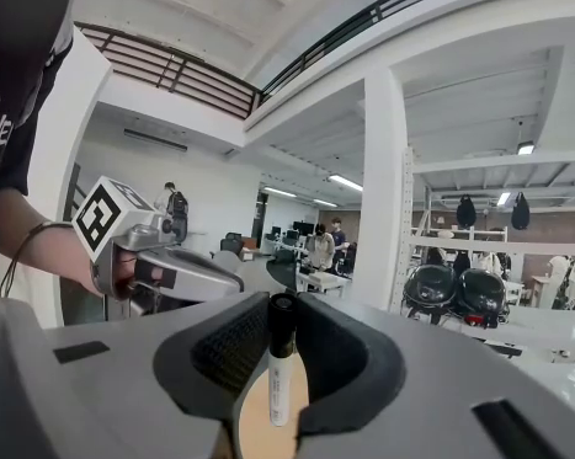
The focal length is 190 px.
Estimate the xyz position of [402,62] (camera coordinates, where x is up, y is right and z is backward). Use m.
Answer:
(1.154, 0.832, -0.882)

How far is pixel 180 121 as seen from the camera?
2.342 meters

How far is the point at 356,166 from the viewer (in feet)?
12.335

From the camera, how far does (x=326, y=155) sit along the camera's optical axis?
3.484 metres

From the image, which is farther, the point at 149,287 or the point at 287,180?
the point at 287,180

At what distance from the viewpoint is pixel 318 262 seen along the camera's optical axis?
3.135 m

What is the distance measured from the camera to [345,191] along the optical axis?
5.114 meters

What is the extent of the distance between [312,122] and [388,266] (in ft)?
5.995

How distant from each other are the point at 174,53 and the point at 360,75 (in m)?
3.202

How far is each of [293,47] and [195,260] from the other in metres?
4.905

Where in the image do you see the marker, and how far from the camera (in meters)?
(280, 367), 0.126 meters

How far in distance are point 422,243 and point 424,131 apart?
79.92 inches

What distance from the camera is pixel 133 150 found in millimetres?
2801

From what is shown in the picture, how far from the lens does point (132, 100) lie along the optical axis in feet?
6.085

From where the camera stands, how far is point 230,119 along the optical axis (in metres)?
2.815

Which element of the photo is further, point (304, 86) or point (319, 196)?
point (319, 196)

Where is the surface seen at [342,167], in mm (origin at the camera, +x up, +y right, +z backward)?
(1394, 1282, -4017)
